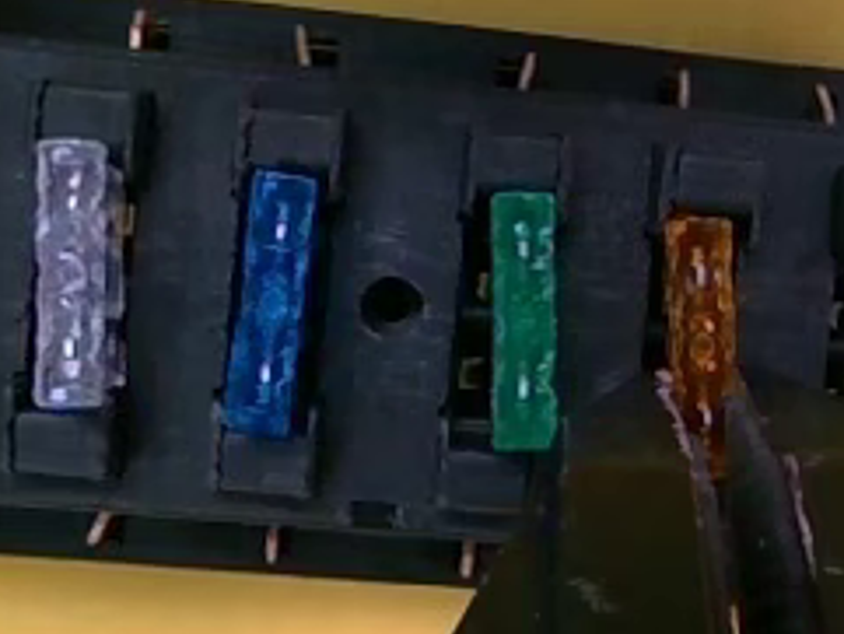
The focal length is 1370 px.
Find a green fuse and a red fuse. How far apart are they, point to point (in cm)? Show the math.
Green fuse: pixel (527, 411), depth ≈ 10.5 cm
Red fuse: pixel (698, 243), depth ≈ 10.8 cm
Difference in the image plane ≈ 1.9 cm
Depth difference = 10.8 - 10.5 = 0.3 cm
Straight-line distance = √(difference in the image plane² + depth difference²) = √(1.9² + 0.3²) = 1.9 cm
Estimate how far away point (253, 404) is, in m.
0.102
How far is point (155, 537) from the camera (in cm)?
11.8
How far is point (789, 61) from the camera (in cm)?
13.2
